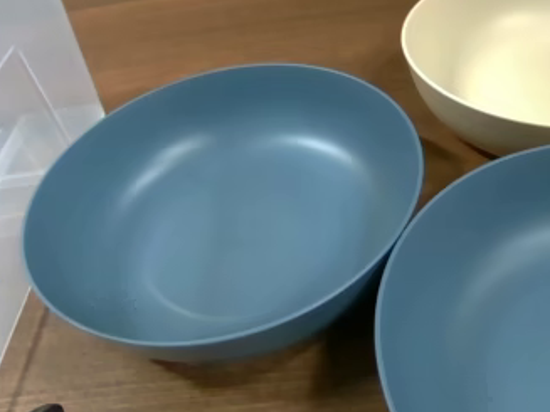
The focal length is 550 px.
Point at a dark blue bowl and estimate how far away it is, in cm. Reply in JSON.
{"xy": [219, 216], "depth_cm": 32.2}
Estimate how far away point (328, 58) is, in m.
0.43
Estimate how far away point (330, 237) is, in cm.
30.1
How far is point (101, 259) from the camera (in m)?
0.29
